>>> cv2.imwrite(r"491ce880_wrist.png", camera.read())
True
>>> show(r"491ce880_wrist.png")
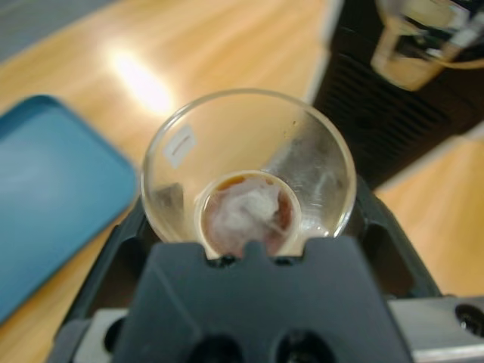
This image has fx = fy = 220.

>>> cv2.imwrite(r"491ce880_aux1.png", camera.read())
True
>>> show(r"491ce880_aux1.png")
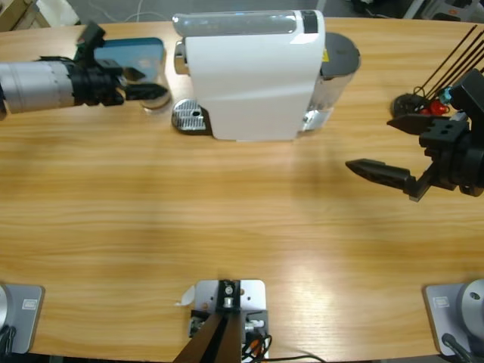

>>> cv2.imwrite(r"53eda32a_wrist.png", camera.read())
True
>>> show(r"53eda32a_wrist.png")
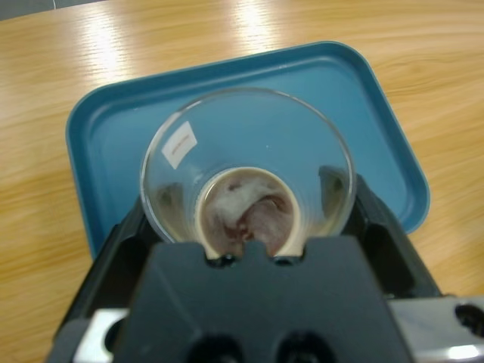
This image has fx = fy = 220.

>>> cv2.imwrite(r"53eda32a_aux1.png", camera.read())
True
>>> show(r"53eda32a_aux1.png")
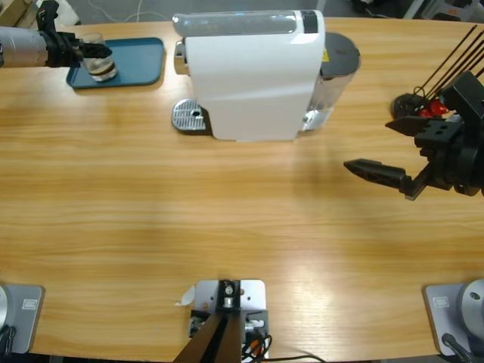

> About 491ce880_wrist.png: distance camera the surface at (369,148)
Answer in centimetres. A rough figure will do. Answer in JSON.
{"estimate_cm": 17}
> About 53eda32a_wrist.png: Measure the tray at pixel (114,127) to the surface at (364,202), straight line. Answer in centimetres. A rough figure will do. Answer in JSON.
{"estimate_cm": 17}
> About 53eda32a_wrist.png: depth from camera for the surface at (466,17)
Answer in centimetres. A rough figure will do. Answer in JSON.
{"estimate_cm": 24}
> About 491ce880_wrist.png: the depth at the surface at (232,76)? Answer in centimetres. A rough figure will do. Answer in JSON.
{"estimate_cm": 27}
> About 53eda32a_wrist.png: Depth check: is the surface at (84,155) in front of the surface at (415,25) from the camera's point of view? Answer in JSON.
{"estimate": true}
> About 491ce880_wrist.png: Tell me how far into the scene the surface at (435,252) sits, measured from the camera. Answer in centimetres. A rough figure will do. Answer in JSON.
{"estimate_cm": 21}
